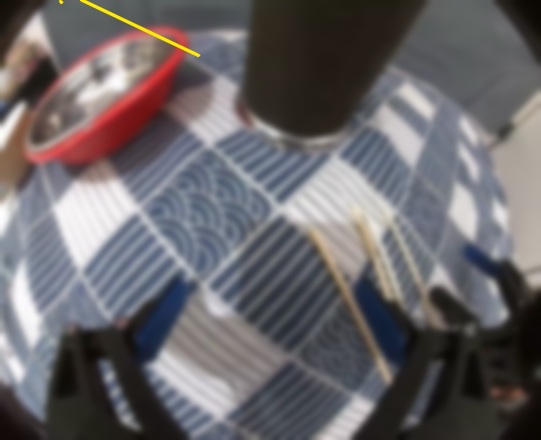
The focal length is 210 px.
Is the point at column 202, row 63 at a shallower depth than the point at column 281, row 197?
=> No
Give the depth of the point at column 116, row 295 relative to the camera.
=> 11.1 cm
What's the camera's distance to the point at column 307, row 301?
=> 13.2 cm
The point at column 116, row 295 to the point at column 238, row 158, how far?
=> 13.9 cm
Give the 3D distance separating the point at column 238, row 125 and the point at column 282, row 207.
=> 8.2 cm
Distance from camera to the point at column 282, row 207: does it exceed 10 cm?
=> Yes
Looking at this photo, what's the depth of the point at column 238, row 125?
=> 16.6 cm
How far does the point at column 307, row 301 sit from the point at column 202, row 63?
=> 27.3 cm
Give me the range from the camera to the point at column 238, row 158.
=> 15.5 cm
